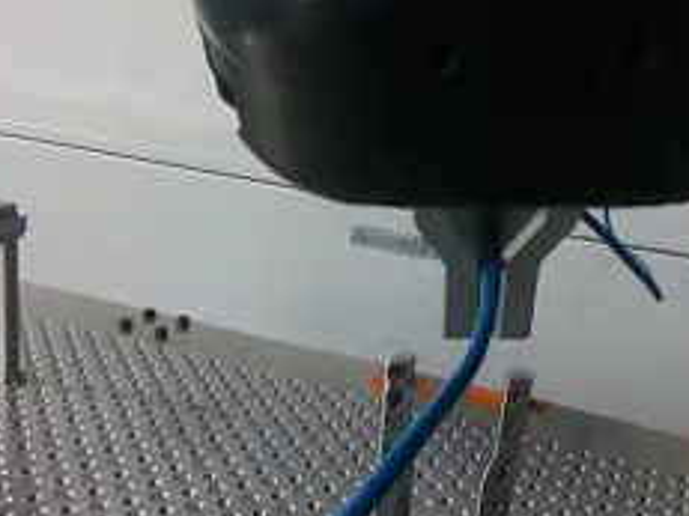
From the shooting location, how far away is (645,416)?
1034 mm

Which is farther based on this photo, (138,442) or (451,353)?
(451,353)

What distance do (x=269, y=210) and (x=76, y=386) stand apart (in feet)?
1.992

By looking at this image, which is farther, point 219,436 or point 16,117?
point 16,117

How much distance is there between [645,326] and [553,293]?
11.1 centimetres

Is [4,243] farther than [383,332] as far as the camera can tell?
No

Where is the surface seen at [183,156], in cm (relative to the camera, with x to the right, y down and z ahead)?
(-21.0, -13.3, 121.5)

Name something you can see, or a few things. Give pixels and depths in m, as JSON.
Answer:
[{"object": "forked clip post", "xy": [502, 454], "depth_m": 0.208}, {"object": "flat-headed post", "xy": [10, 293], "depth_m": 0.566}]

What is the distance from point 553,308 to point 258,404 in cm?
56.1

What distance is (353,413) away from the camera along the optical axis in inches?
22.64

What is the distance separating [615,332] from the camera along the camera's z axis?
1026 mm

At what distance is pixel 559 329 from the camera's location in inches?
41.47

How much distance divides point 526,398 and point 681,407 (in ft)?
2.924

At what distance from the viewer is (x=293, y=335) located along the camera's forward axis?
1.191m

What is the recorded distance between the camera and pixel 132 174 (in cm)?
123.7

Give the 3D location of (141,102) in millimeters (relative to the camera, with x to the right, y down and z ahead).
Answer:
(-321, -246, 1486)

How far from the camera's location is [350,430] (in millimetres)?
549

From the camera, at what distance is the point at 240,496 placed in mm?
464
